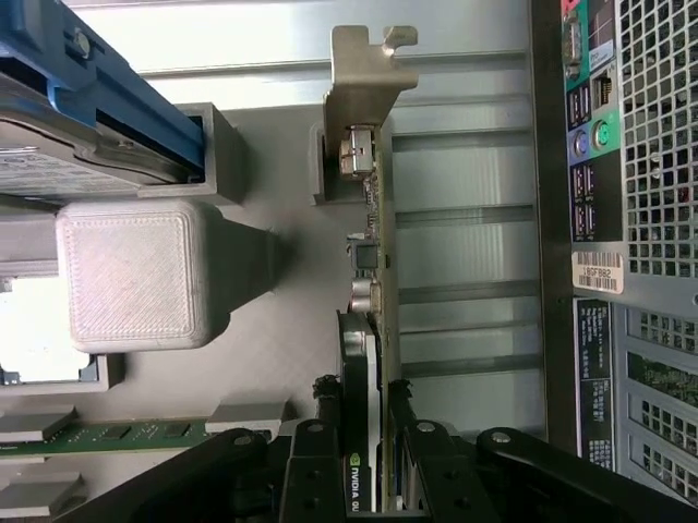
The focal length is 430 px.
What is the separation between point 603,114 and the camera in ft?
0.585

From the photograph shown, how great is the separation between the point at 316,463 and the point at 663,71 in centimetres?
16.8

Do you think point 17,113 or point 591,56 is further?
point 591,56

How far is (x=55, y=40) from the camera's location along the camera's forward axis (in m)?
0.083

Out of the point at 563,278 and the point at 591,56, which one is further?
the point at 563,278

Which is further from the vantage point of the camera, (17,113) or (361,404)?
(361,404)

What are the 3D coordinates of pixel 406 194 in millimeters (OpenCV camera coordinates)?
(30, -38, 224)

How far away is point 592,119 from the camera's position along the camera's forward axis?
7.30 inches

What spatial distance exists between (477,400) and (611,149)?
0.452 ft

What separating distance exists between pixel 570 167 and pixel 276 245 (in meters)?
0.149

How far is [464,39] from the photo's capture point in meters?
0.218

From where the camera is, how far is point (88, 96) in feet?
0.318

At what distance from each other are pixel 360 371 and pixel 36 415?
0.181 m

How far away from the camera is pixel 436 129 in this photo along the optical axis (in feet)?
0.726

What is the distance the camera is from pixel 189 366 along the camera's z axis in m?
0.221

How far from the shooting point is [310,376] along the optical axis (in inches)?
8.80

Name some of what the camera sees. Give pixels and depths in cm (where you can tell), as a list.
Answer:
- grey block (135, 272): 7.8 cm
- silver bracket (366, 77): 11.8 cm
- gpu (374, 234)

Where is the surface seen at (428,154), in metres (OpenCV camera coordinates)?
(0.042, -0.058, 0.222)
